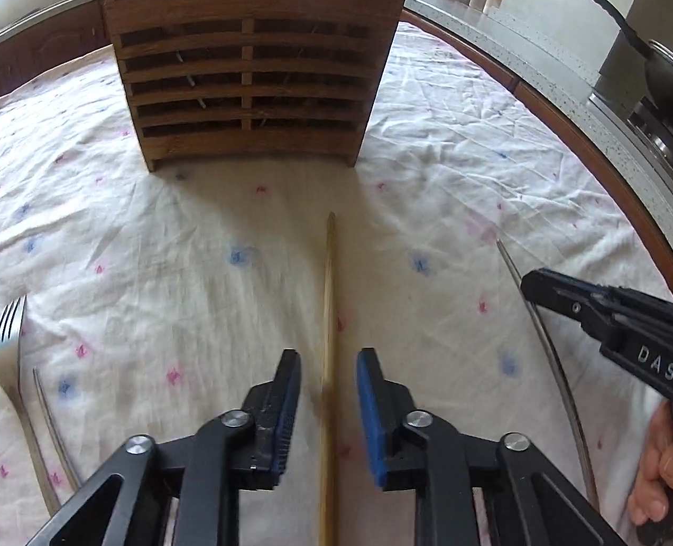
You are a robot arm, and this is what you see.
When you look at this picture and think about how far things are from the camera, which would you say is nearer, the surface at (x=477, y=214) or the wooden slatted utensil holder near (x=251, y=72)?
the wooden slatted utensil holder near (x=251, y=72)
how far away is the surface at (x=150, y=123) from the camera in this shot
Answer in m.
0.151 metres
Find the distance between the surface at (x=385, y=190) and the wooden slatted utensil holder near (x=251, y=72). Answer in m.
0.108 metres
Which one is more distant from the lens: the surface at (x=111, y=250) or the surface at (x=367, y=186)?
the surface at (x=367, y=186)
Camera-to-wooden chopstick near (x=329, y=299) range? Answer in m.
0.154 metres
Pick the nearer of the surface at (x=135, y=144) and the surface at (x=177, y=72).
the surface at (x=177, y=72)
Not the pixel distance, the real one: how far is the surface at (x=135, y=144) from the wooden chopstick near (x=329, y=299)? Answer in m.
0.179 metres
